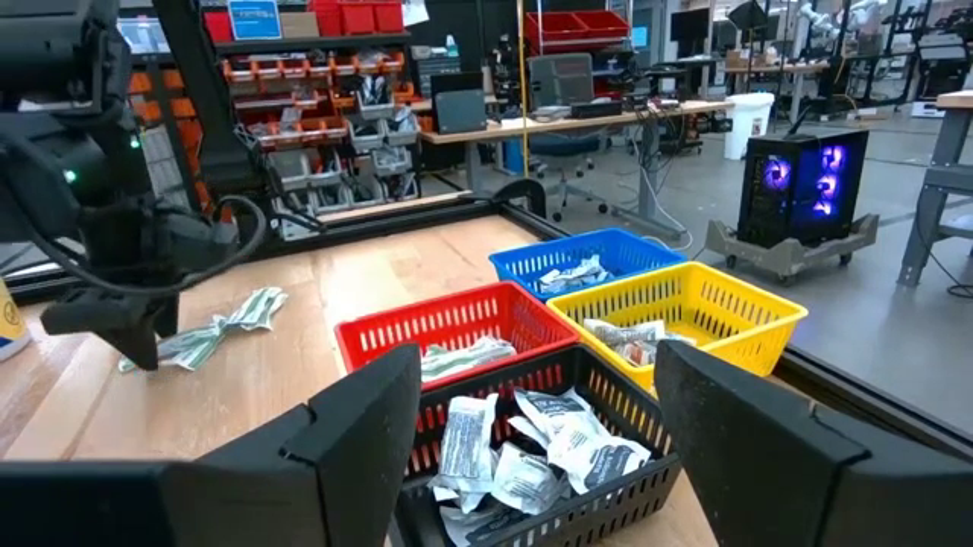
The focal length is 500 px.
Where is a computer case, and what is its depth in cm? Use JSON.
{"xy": [801, 175], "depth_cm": 216.3}
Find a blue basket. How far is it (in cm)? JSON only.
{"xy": [630, 256], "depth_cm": 50.3}
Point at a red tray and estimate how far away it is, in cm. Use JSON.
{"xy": [494, 310], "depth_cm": 42.3}
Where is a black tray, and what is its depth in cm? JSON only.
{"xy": [596, 514], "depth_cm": 24.0}
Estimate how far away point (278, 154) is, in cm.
218.5
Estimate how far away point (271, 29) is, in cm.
199.2
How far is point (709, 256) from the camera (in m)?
2.56
